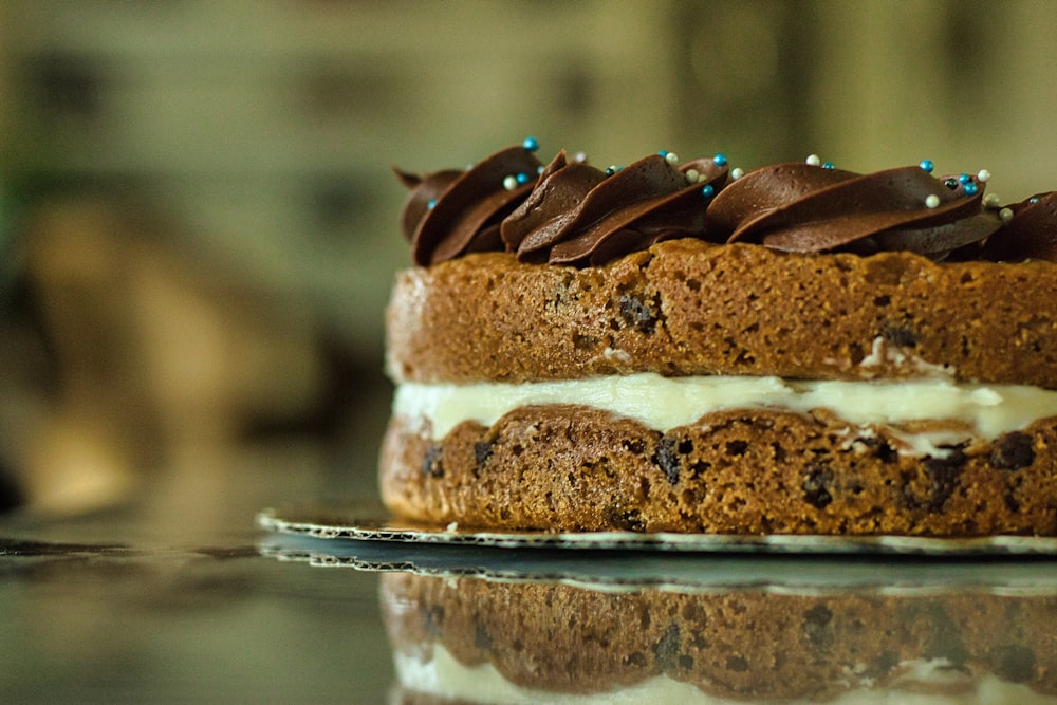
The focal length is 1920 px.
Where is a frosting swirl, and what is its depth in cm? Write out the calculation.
Position in the image: (852, 210)
Opposite edges: (708, 208), (996, 215)
Apparent span = √((996 - 708)² + (215 - 208)²) = 288 px
True span ≈ 5.3 cm
Depth = focal length × true span / apparent span = 1920 × 5.3 / 288 = 35.3 cm
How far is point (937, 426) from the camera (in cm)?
34.9
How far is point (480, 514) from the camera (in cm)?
38.0
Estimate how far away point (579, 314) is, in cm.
36.4
